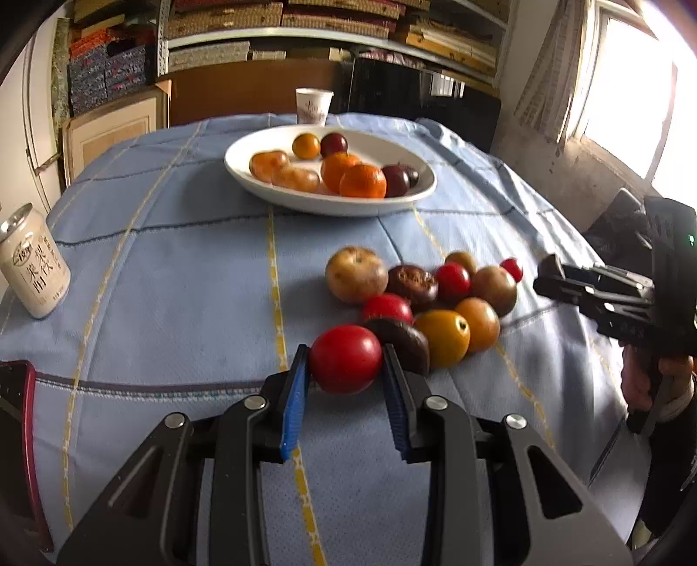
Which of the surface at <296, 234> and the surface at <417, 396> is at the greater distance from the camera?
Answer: the surface at <296, 234>
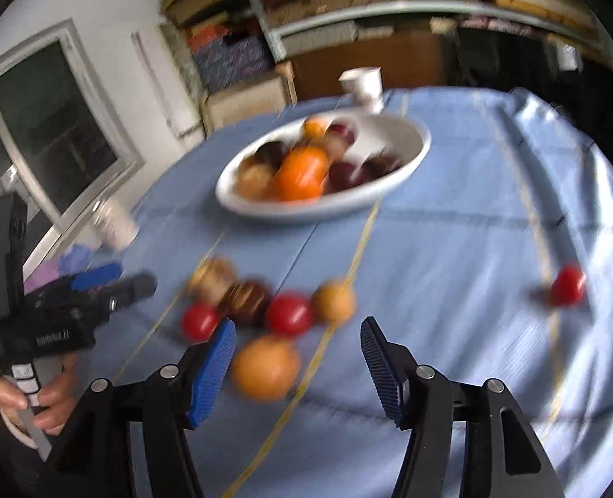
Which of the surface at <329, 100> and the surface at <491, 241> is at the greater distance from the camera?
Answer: the surface at <329, 100>
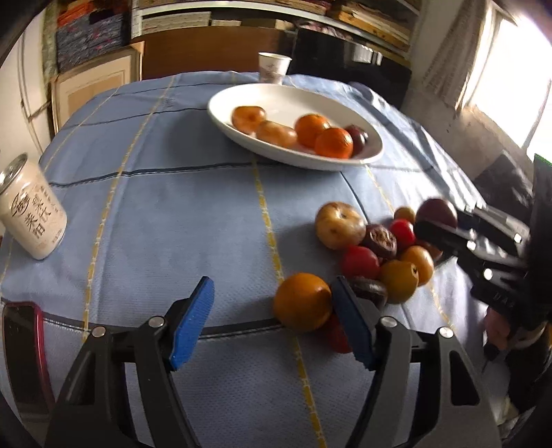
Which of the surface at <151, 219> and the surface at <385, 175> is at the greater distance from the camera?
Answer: the surface at <385, 175>
